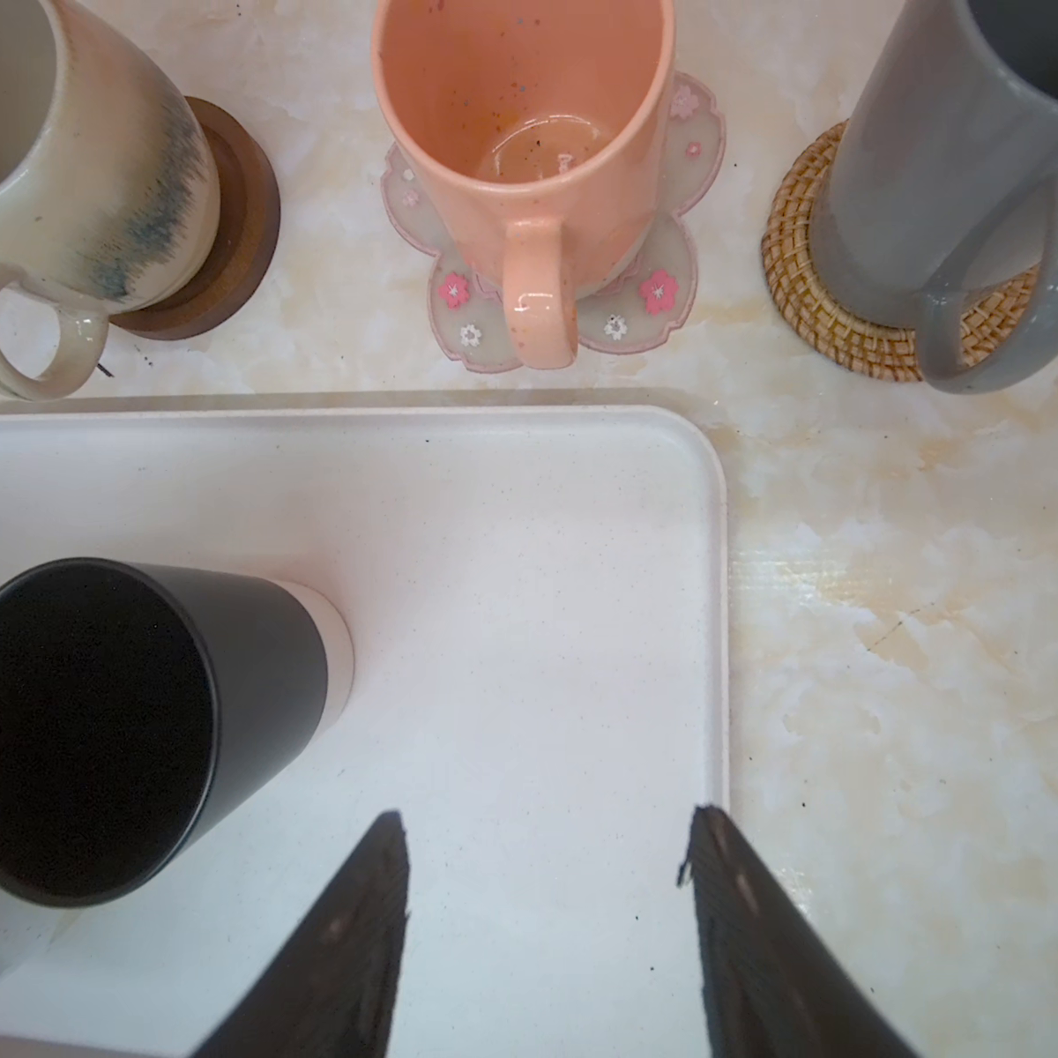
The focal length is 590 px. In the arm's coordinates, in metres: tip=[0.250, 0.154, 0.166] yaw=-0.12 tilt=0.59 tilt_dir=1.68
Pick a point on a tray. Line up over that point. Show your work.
Tray: at (512, 541)
Where the gripper would land: (596, 680)
Offset right in the image ≈ -0.034 m
Offset up in the image ≈ 0.053 m
Image right, in the arm's axes = (cos(yaw), sin(yaw)) = (cos(-0.12), sin(-0.12)) = (0.993, -0.120)
Image up, in the arm's axes = (-sin(yaw), cos(yaw)) = (0.120, 0.993)
Move = offset right × image right + offset up × image up = -0.034 × (0.993, -0.120) + 0.053 × (0.120, 0.993) = (-0.027, 0.057) m
Goal = tip + move = (0.250, 0.154) + (-0.027, 0.057) = (0.223, 0.211) m
Length of the move = √((-0.027)² + 0.057²) = 0.063 m
Already lined up (within 0.02 m)? 0.063 ≥ 0.02, so no
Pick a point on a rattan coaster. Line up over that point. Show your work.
Rattan coaster: at (865, 346)
Where the gripper would land: (596, 680)
Offset right in the image ≈ 0.111 m
Offset up in the image ≈ 0.125 m
Image right, in the arm's axes = (cos(yaw), sin(yaw)) = (cos(-0.12), sin(-0.12)) = (0.993, -0.120)
Image up, in the arm's axes = (-sin(yaw), cos(yaw)) = (0.120, 0.993)
Move = offset right × image right + offset up × image up = 0.111 × (0.993, -0.120) + 0.125 × (0.120, 0.993) = (0.125, 0.111) m
Goal = tip + move = (0.250, 0.154) + (0.125, 0.111) = (0.375, 0.265) m
Length of the move = √(0.125² + 0.111²) = 0.167 m
Already lined up (within 0.02 m)? 0.167 ≥ 0.02, so no
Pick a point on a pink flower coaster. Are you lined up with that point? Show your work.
Pink flower coaster: at (629, 317)
Where the gripper would land: (596, 680)
Offset right in the image ≈ 0.017 m
Offset up in the image ≈ 0.143 m
Image right, in the arm's axes = (cos(yaw), sin(yaw)) = (cos(-0.12), sin(-0.12)) = (0.993, -0.120)
Image up, in the arm's axes = (-sin(yaw), cos(yaw)) = (0.120, 0.993)
Move = offset right × image right + offset up × image up = 0.017 × (0.993, -0.120) + 0.143 × (0.120, 0.993) = (0.034, 0.140) m
Goal = tip + move = (0.250, 0.154) + (0.034, 0.140) = (0.284, 0.294) m
Length of the move = √(0.034² + 0.140²) = 0.144 m
Lined up (within 0.02 m)? 0.144 ≥ 0.02, so no
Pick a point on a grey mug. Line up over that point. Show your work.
Grey mug: at (1029, 104)
Where the gripper would land: (596, 680)
Offset right in the image ≈ 0.104 m
Offset up in the image ≈ 0.134 m
Image right, in the arm's axes = (cos(yaw), sin(yaw)) = (cos(-0.12), sin(-0.12)) = (0.993, -0.120)
Image up, in the arm's axes = (-sin(yaw), cos(yaw)) = (0.120, 0.993)
Move = offset right × image right + offset up × image up = 0.104 × (0.993, -0.120) + 0.134 × (0.120, 0.993) = (0.119, 0.121) m
Goal = tip + move = (0.250, 0.154) + (0.119, 0.121) = (0.369, 0.275) m
Length of the move = √(0.119² + 0.121²) = 0.170 m
Already lined up (within 0.02 m)? 0.170 ≥ 0.02, so no
